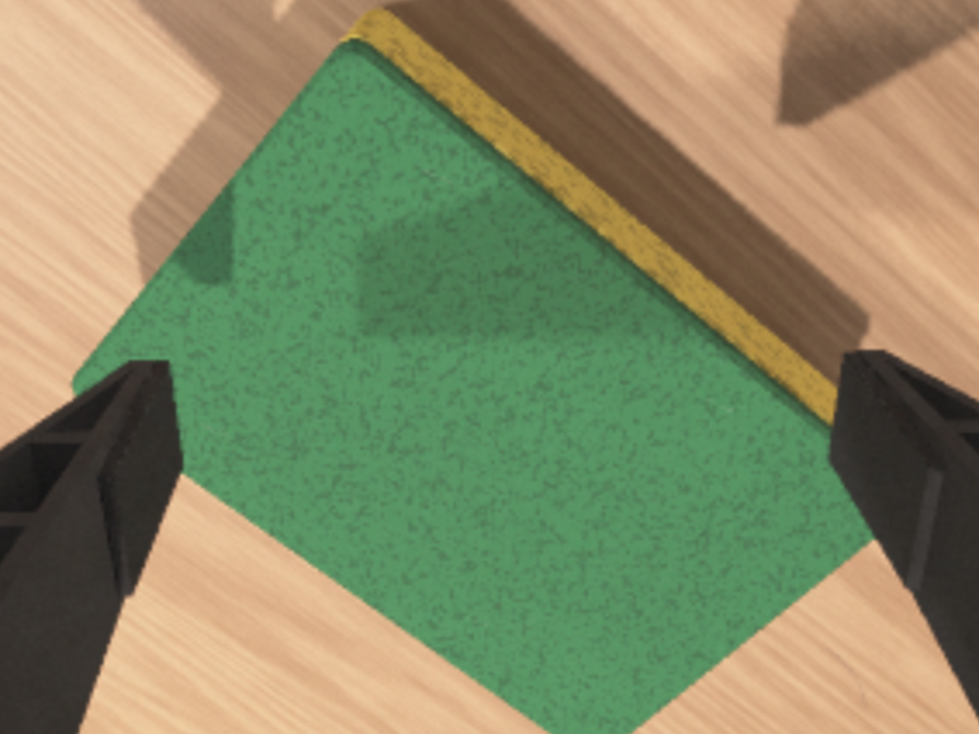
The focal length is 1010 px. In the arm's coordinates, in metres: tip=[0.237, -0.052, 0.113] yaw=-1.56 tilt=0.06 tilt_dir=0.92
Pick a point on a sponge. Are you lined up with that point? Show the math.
Sponge: at (489, 396)
Going straight down, the gripper lands at: (502, 317)
Offset right in the image ≈ -0.002 m
Offset up in the image ≈ -0.013 m
Image right, in the arm's axes = (cos(yaw), sin(yaw)) = (cos(-1.56), sin(-1.56)) = (0.011, -1.000)
Image up, in the arm's axes = (-sin(yaw), cos(yaw)) = (1.000, 0.011)
Move = offset right * image right + offset up * image up = -0.002 * (0.011, -1.000) + (-0.013) * (1.000, 0.011) = (-0.013, 0.002) m
Target = tip + move = (0.237, -0.052) + (-0.013, 0.002) = (0.224, -0.050) m
Length of the move = sqrt((-0.013)^2 + 0.002^2) = 0.013 m
Lined up (within 0.02 m)? 0.013 < 0.02, so yes
